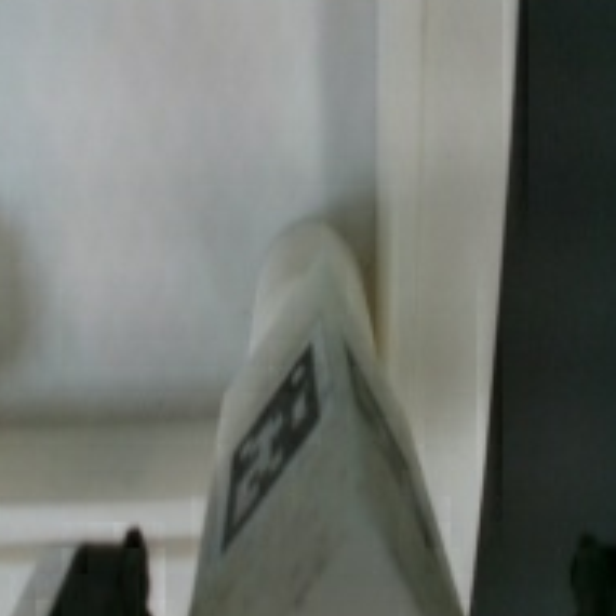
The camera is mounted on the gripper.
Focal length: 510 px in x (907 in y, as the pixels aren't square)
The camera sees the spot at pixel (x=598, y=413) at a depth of 0.165 metres.
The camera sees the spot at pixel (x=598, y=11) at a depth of 0.138 metres.
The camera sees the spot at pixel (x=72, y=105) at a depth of 0.138 metres.
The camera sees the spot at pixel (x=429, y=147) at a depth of 0.116 metres.
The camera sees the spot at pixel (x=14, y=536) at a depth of 0.138 metres.
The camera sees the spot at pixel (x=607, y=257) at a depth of 0.153 metres.
